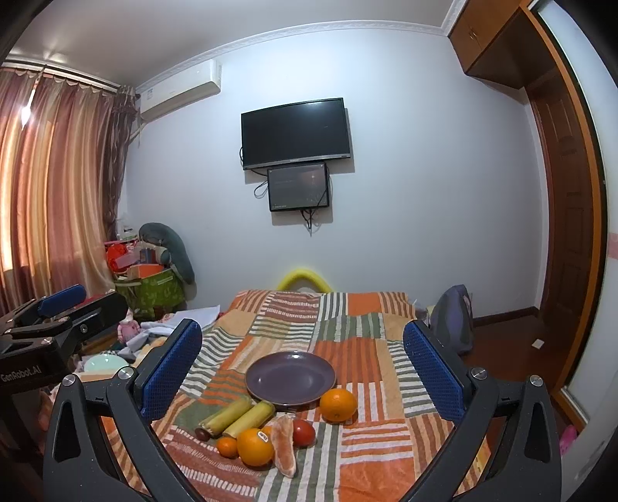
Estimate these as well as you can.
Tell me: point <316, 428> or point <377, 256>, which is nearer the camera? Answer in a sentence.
Between point <316, 428> and point <377, 256>, the one closer to the camera is point <316, 428>.
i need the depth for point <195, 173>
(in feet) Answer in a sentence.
The distance from the camera to point <195, 173> is 5.4 ft.
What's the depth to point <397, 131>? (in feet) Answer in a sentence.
Point <397, 131> has a depth from the camera of 4.4 ft.
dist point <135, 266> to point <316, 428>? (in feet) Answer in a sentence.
The 3D distance between point <135, 266> and point <316, 428> comes to 5.2 ft.
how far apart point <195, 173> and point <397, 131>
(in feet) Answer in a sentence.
A string stretched from point <195, 173> to point <397, 131> would measure 5.0 ft.
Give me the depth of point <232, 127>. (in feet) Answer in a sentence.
From where the picture was taken, point <232, 127> is about 5.1 ft away.
